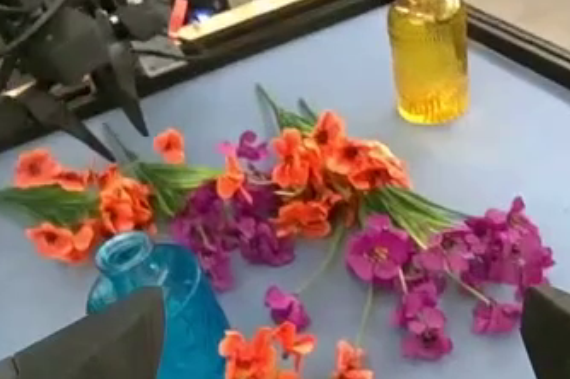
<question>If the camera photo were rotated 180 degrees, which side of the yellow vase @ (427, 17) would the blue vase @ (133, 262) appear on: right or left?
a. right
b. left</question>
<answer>a. right</answer>
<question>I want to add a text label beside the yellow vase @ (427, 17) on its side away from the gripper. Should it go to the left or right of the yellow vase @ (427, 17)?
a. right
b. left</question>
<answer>a. right</answer>
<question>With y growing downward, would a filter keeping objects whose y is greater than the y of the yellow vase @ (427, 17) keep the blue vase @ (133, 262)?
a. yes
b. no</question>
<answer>a. yes</answer>
